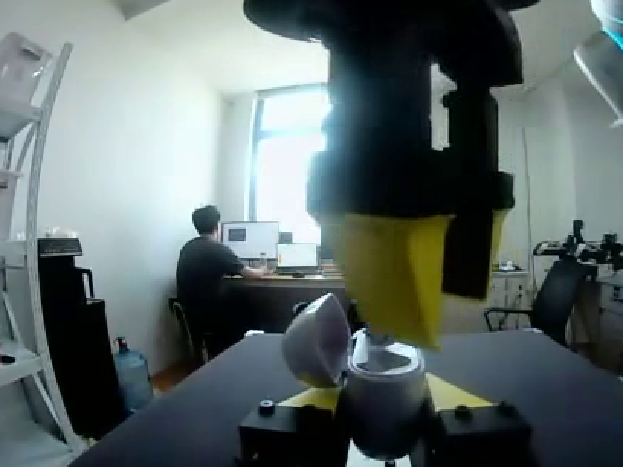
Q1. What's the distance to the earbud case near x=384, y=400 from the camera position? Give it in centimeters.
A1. 8.1 cm

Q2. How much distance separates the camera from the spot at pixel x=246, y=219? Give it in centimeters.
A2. 318.7 cm

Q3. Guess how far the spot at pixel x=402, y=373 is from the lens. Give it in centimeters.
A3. 8.3 cm

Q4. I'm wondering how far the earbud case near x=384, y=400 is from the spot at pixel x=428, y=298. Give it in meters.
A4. 0.035 m

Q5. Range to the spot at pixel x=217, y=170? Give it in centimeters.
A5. 317.1 cm

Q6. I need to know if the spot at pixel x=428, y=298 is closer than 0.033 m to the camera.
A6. No

